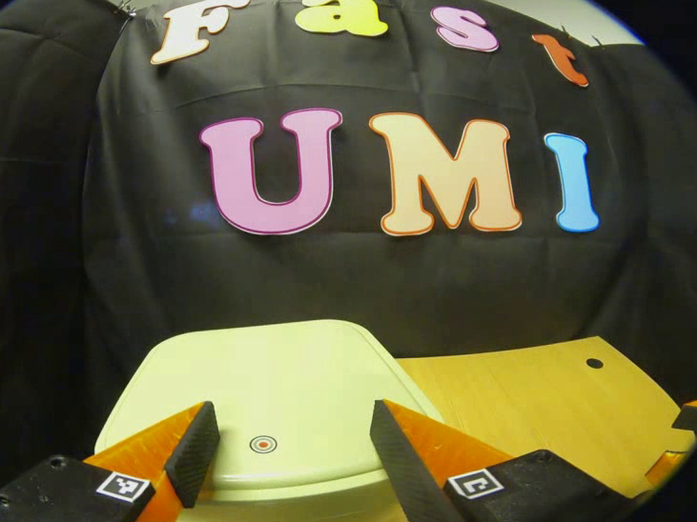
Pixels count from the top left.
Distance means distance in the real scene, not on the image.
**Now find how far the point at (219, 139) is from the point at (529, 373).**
96 cm

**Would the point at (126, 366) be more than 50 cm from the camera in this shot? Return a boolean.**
true

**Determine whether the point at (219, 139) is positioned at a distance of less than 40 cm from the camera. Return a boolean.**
false

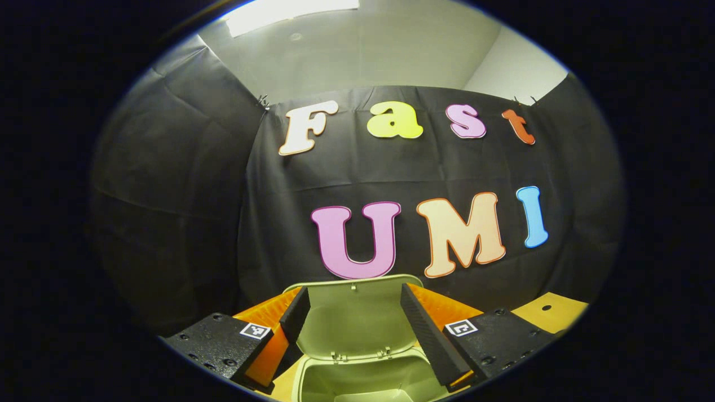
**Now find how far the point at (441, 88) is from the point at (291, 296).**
109 cm

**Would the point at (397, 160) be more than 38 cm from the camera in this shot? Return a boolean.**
true

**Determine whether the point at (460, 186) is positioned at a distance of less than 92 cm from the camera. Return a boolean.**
true

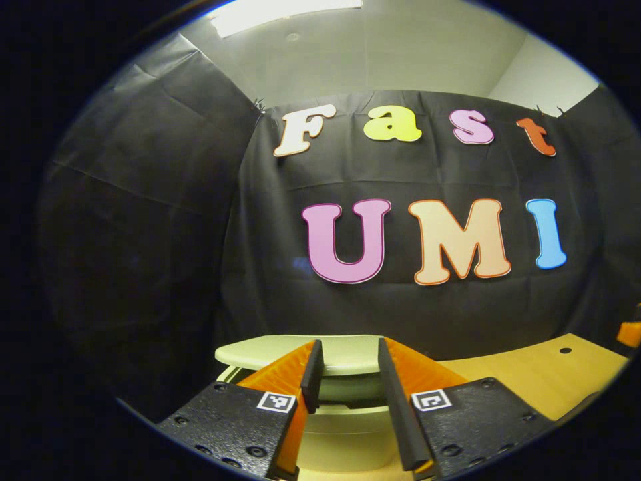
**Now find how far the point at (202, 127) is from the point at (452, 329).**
117 cm

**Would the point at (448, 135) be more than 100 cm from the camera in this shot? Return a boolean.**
false

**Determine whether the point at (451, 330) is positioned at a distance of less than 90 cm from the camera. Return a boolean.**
true

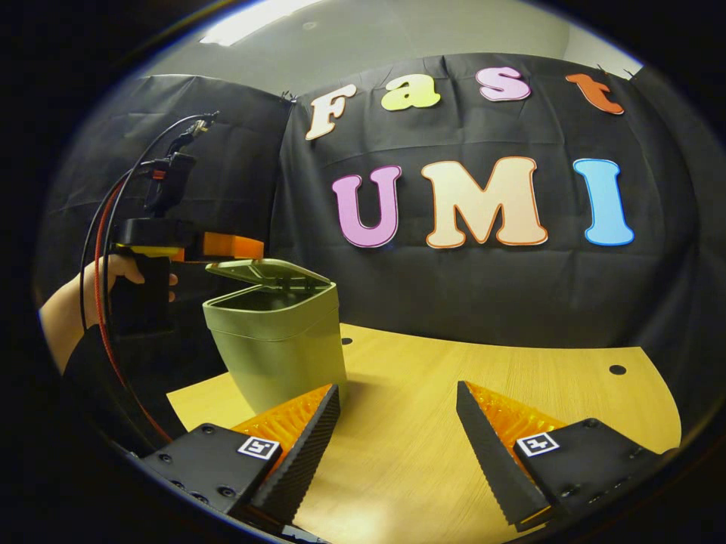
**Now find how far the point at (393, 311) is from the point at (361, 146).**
73 cm

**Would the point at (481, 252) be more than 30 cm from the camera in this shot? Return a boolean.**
true

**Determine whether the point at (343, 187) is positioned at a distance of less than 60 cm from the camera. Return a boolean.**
false

